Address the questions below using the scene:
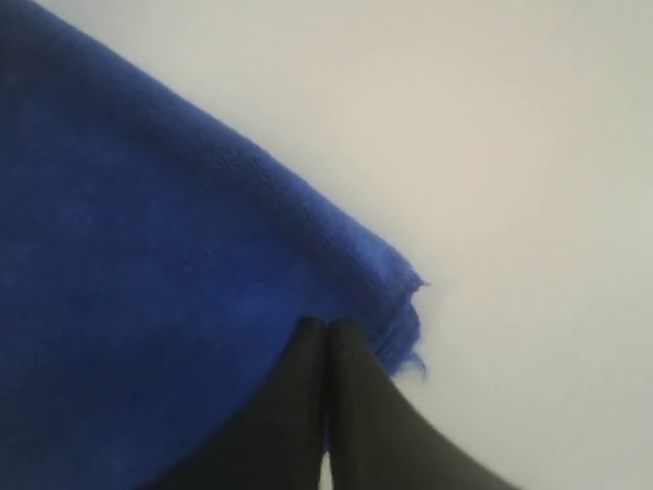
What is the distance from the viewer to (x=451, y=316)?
156 millimetres

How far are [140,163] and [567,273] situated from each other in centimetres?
13.8

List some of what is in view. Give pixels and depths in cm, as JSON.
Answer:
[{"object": "towel", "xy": [132, 255], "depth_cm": 16.3}]

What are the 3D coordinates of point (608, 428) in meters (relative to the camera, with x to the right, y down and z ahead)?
(0.085, 0.061, 0.152)

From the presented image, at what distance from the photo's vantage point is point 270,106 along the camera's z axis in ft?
0.533

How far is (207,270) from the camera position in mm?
162

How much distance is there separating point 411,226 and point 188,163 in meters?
0.074

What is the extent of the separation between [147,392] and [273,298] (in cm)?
5.0

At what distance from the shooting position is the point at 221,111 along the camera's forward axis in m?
0.163

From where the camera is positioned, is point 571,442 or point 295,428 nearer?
point 295,428

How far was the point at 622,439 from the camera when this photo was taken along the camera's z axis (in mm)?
152

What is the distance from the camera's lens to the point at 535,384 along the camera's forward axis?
0.154m

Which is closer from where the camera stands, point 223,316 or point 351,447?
point 351,447

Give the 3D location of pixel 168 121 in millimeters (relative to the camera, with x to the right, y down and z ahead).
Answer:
(-50, -33, 161)

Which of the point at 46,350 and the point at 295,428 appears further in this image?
the point at 46,350

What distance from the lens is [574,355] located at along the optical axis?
15.4 centimetres

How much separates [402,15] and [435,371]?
0.368ft

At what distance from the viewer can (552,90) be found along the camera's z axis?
0.157 meters
